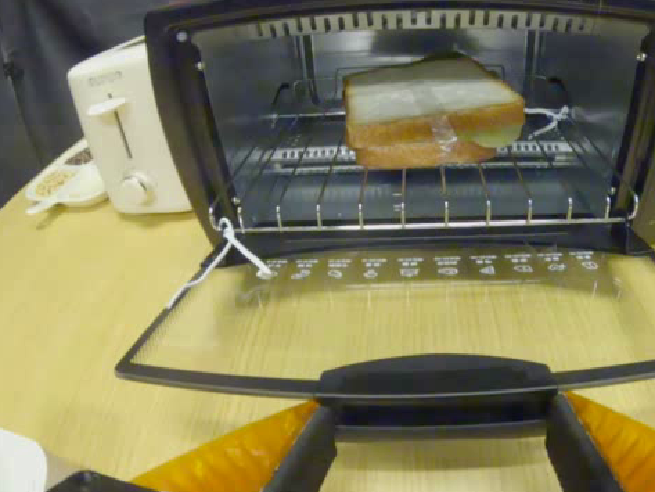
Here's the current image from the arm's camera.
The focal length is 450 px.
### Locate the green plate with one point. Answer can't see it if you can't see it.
can't see it

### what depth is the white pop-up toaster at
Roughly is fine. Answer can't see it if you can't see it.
30 cm.

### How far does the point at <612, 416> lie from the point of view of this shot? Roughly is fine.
11 cm.

